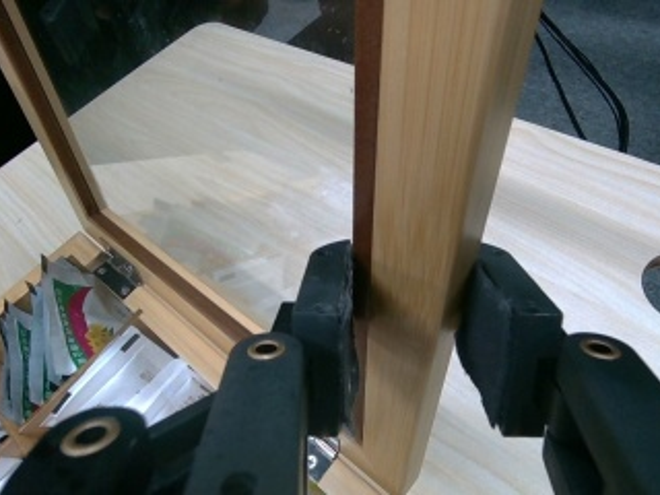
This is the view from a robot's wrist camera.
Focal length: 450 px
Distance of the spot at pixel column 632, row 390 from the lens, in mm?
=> It's about 57mm away.
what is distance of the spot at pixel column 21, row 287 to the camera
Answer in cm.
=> Somewhere near 25.6cm.
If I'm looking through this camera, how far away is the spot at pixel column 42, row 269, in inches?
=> About 10.3in from the camera.
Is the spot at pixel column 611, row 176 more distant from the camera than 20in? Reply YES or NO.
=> NO
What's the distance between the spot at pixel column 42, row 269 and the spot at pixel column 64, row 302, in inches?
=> Roughly 1.2in in a straight line.
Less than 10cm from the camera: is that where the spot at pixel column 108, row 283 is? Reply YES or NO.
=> NO
